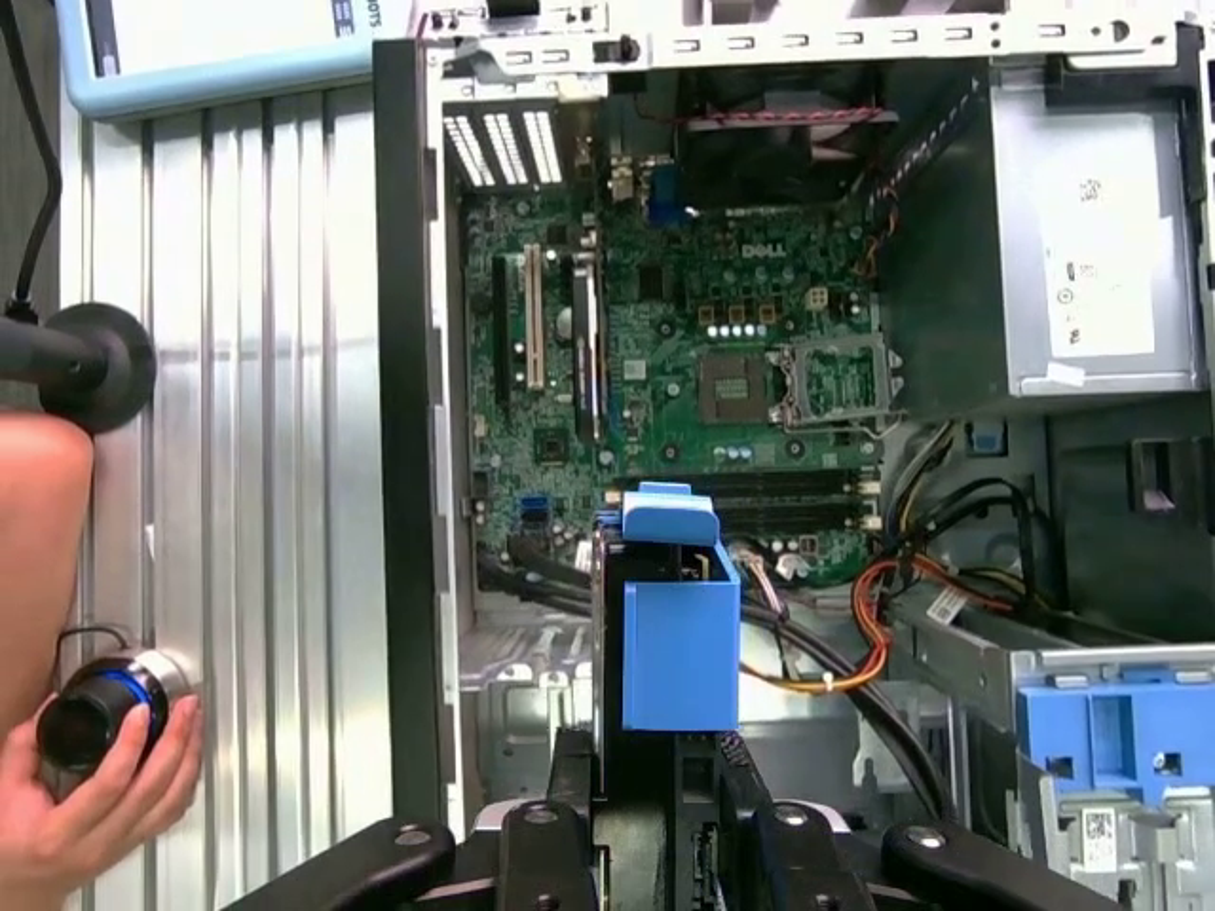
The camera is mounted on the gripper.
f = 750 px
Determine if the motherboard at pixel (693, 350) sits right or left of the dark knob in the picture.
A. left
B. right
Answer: B.
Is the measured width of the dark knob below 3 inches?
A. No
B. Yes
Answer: B.
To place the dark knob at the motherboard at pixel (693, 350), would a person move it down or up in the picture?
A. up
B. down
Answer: A.
